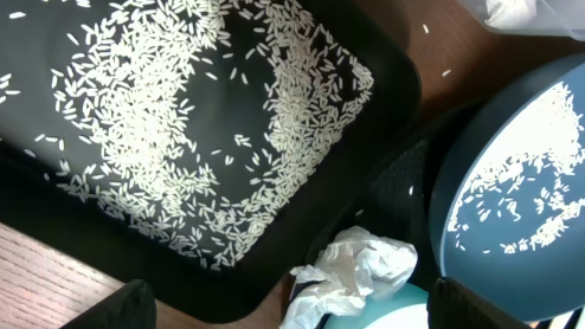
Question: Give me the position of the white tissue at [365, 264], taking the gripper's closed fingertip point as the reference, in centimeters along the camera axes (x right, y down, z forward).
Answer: (4.6, 2.9, 14.5)

